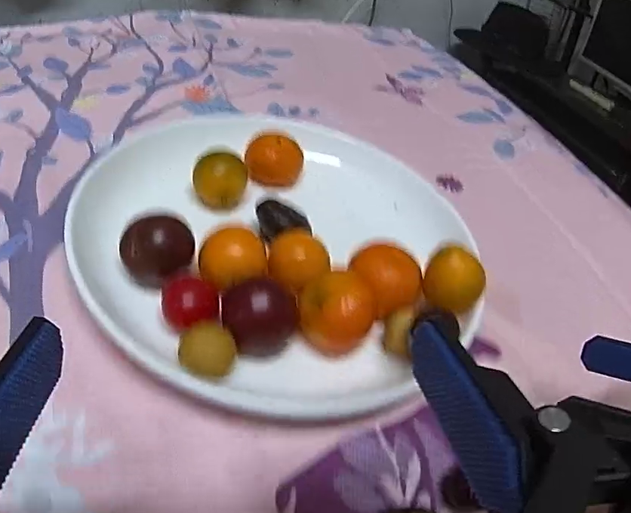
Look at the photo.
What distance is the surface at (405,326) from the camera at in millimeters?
241 mm.
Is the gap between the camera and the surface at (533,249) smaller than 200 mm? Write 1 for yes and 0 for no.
0
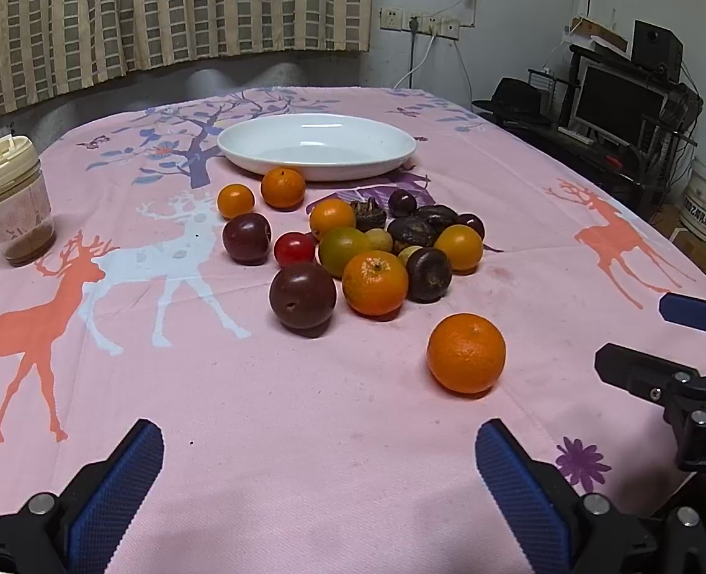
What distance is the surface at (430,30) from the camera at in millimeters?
1226 mm.
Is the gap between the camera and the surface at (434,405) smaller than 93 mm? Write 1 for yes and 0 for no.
0
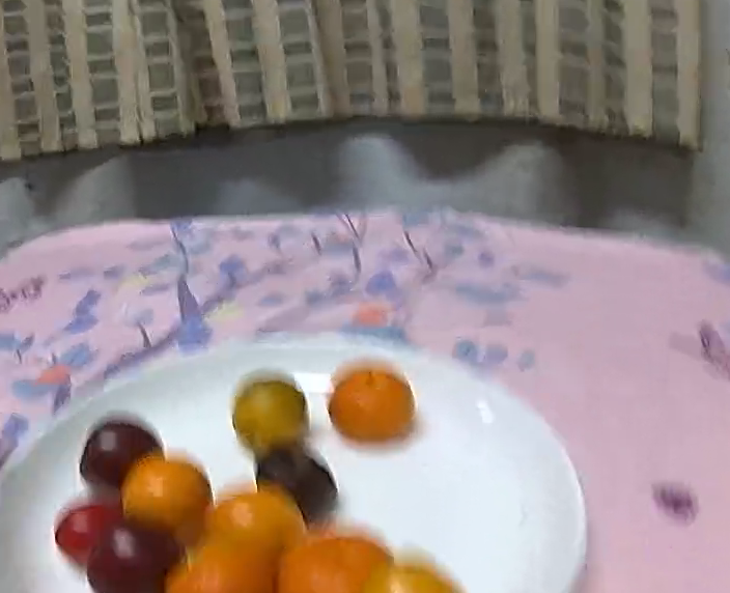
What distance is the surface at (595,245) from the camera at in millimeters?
622 mm.
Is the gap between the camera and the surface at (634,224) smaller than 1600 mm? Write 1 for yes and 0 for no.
1
